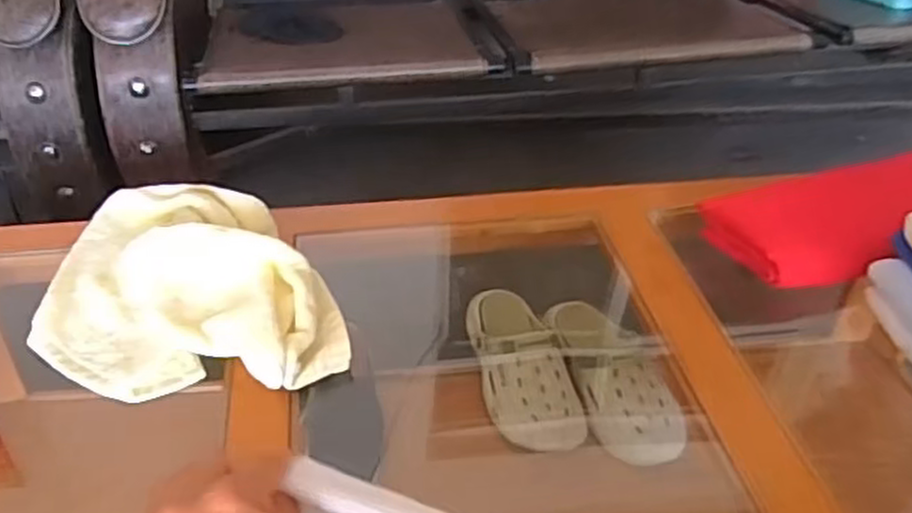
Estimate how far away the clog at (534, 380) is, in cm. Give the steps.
Opposite edges: (488, 289), (553, 451)
Actual span ~ 23.6 cm
Apparent span = sqrt((553 - 488)**2 + (451 - 289)**2) = 175 px
Focal length ~ 750 px
Depth = focal length * actual span / apparent span = 750 * 23.6 / 175 = 101.1 cm
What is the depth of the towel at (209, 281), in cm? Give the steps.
Opposite edges: (27, 336), (349, 336)
Actual span ~ 32.7 cm
Apparent span = 349 - 27 = 322 px
Depth = focal length * actual span / apparent span = 750 * 32.7 / 322 = 76.2 cm
